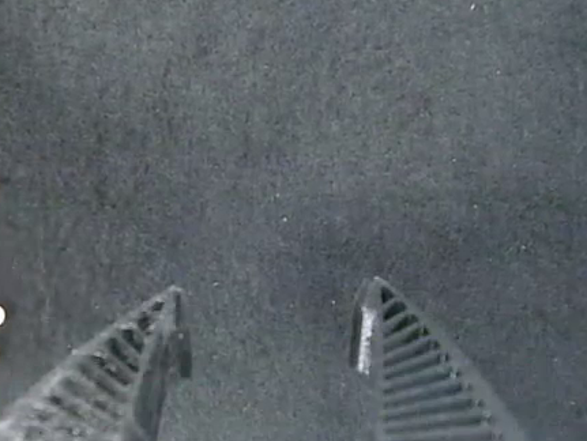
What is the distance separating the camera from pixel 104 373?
0.321 feet

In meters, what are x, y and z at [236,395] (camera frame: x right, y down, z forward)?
(-0.016, 0.048, 0.170)

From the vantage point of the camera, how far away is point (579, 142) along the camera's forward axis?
186 millimetres

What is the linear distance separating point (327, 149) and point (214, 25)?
50 mm

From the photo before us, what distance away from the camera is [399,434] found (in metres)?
0.09

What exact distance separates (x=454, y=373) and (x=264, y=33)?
12.0cm

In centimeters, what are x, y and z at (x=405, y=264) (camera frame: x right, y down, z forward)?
(3.1, 1.2, 17.8)

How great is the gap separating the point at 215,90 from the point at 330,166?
40 millimetres

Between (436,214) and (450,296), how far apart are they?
0.91 inches

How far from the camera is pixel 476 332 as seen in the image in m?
0.18

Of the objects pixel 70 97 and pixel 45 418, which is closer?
pixel 45 418

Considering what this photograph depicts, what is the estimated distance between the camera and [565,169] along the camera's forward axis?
0.606 feet

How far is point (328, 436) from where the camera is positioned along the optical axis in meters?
0.17

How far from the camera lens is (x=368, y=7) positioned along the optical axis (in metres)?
0.19

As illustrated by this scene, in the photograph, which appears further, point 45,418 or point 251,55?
point 251,55

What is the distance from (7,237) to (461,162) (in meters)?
0.13

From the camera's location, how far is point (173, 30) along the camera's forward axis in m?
0.18

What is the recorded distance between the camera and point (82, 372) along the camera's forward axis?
0.319 ft

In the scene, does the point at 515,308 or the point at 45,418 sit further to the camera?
the point at 515,308

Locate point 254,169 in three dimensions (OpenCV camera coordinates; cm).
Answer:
(-1.1, -1.5, 17.8)

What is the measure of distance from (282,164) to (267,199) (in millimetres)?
11
